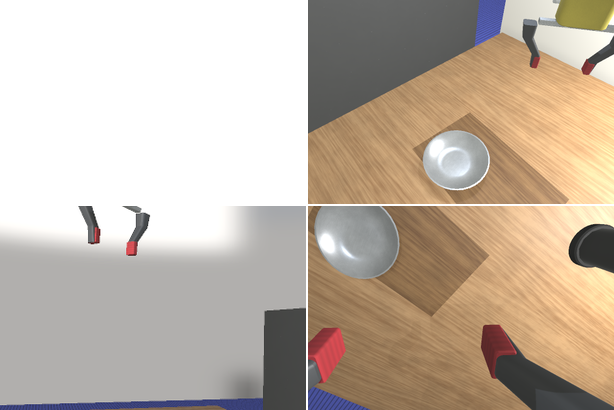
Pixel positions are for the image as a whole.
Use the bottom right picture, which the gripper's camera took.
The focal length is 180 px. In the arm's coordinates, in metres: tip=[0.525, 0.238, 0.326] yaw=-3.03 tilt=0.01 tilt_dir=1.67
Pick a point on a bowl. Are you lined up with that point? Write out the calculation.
Bowl: pixel (357, 236)
Spot straight below the gripper: (429, 240)
Error right in the image ≈ -0.148 m
Error up in the image ≈ 0.012 m
Image right, in the arm's axes = (cos(yaw), sin(yaw)) = (cos(-3.03), sin(-3.03)) = (-0.994, -0.111)
Image up, in the arm's axes = (-sin(yaw), cos(yaw)) = (0.111, -0.994)
Move = error right · image right + error up · image up = -0.148 · (-0.994, -0.111) + 0.012 · (0.111, -0.994) = (0.148, 0.004) m
Goal = tip + move = (0.525, 0.238) + (0.148, 0.004) = (0.673, 0.242) m
Length of the move = √(0.148² + 0.004²) = 0.148 m
Lined up (within 0.02 m)? 0.148 ≥ 0.02, so no
